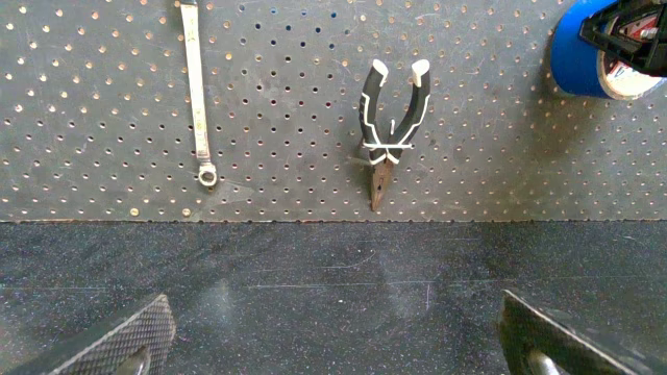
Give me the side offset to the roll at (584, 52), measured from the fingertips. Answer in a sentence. Compared with the fingertips, the roll at (584, 52) sits off to the side by 0.208m to the right.
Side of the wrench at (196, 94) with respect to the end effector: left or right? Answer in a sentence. Relative to the end effector, the wrench at (196, 94) falls on the left.
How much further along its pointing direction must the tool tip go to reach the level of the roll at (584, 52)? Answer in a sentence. Depth-wise, along the approach, the roll at (584, 52) lies in front of the fingers by 0.257m.
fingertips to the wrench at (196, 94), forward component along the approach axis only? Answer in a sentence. For the fingertips to be even with the wrench at (196, 94), the arm must advance 0.233m.
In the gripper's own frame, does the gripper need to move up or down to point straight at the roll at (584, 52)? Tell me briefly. You'd move up.
